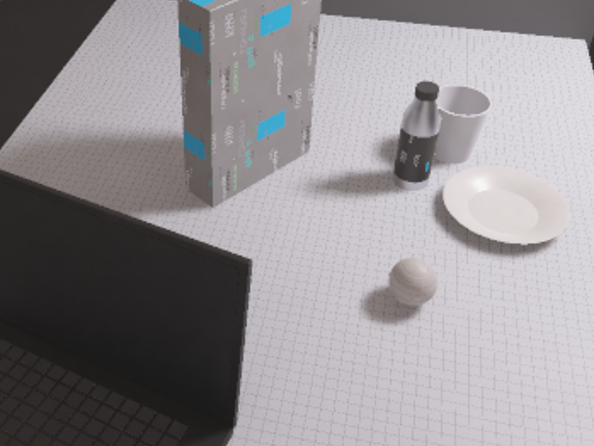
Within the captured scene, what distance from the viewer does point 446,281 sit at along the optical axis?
99.1 cm

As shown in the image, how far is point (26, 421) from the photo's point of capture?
783mm

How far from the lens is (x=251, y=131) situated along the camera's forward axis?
3.422 feet

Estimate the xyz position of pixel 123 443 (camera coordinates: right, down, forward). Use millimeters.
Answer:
(-174, 220, 773)

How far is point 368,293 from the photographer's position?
0.967m

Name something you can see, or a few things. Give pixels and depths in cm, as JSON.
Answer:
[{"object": "laptop", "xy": [62, 392], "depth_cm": 81.2}, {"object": "ball", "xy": [412, 281], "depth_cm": 91.9}, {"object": "plate", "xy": [506, 205], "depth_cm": 110.2}, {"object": "bottle", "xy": [417, 138], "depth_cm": 106.1}]

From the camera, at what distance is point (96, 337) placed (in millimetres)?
817

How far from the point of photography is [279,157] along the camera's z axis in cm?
112.6

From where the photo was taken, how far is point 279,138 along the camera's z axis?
1.102m

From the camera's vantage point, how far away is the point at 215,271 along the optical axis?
0.699 metres
